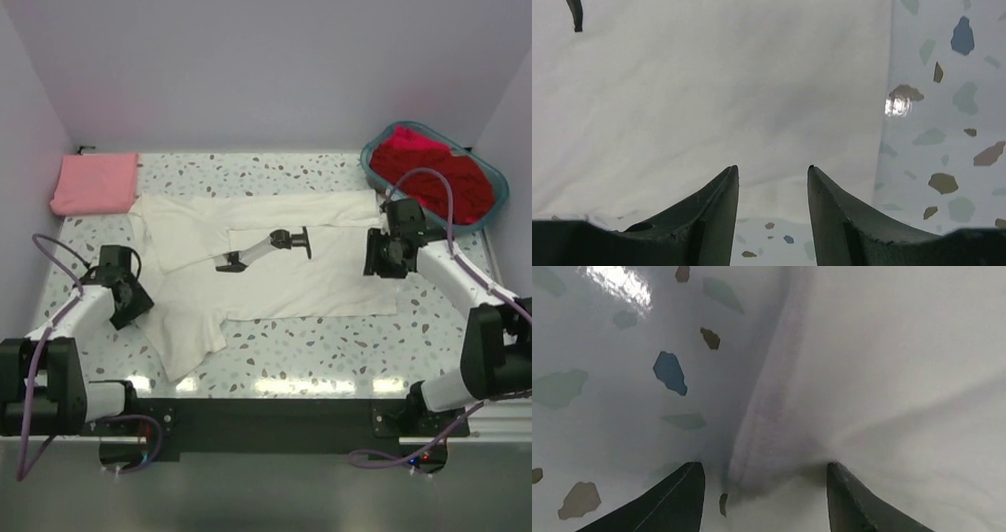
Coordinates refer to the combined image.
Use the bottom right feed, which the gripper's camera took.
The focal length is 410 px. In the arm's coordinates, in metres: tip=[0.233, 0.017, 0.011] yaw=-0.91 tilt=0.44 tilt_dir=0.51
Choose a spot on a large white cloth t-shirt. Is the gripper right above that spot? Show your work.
Large white cloth t-shirt: pixel (949, 359)
Going straight down, the gripper lands at: (764, 464)
Gap right in the image ≈ 0.064 m
Gap up in the image ≈ 0.040 m
Image right, in the arm's axes = (cos(yaw), sin(yaw)) = (cos(-0.91), sin(-0.91)) = (0.614, -0.790)
Image up, in the arm's axes = (-sin(yaw), cos(yaw)) = (0.790, 0.614)
Move = gap right * image right + gap up * image up = 0.064 * (0.614, -0.790) + 0.040 * (0.790, 0.614) = (0.071, -0.026) m
Goal = tip + move = (0.233, 0.017) + (0.071, -0.026) = (0.304, -0.009) m
Length of the move = sqrt(0.071^2 + (-0.026)^2) = 0.076 m
Lined up (within 0.02 m)? 0.076 >= 0.02, so no
